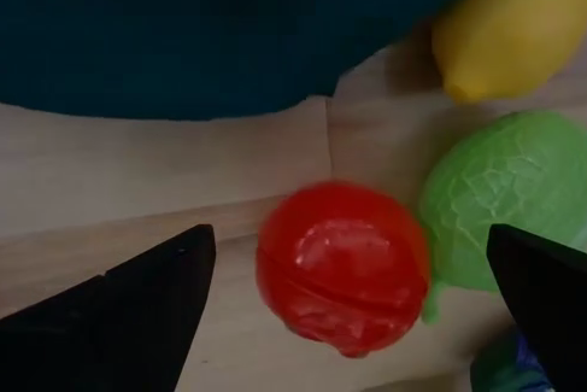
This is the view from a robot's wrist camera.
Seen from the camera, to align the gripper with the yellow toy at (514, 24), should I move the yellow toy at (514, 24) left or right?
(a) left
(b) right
(a)
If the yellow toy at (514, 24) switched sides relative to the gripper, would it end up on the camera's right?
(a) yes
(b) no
(b)
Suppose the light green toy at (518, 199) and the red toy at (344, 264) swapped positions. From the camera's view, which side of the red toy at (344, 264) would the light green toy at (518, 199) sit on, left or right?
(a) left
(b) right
(a)
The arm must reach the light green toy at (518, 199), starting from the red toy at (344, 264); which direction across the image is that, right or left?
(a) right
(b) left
(a)
